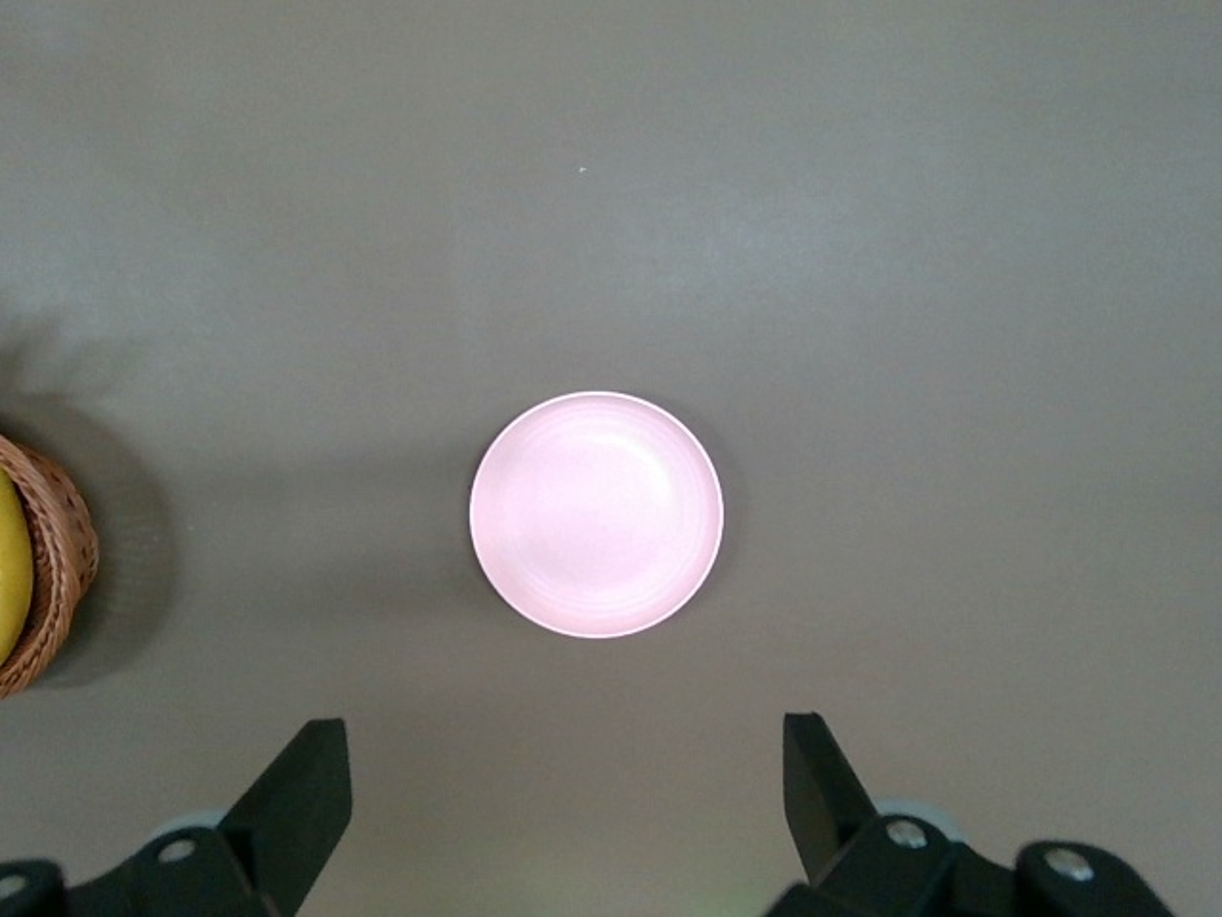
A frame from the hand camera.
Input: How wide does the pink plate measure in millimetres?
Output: 198 mm
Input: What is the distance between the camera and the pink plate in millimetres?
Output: 591 mm
